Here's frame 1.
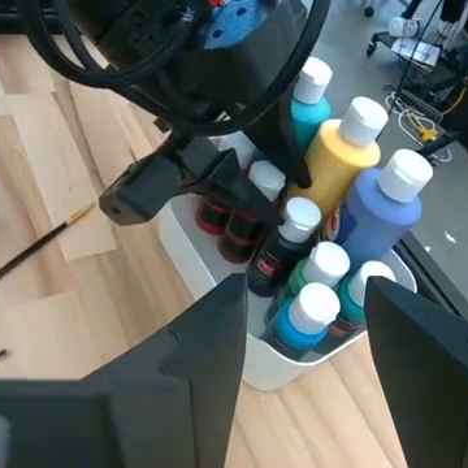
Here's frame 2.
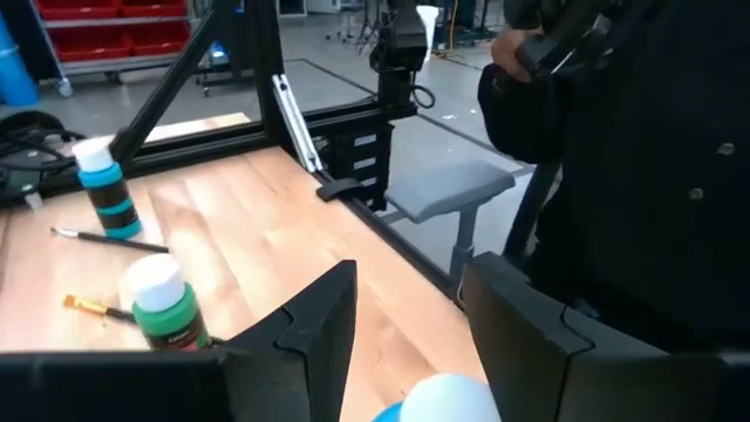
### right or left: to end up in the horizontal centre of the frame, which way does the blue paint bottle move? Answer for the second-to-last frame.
left

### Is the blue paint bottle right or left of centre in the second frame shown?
left

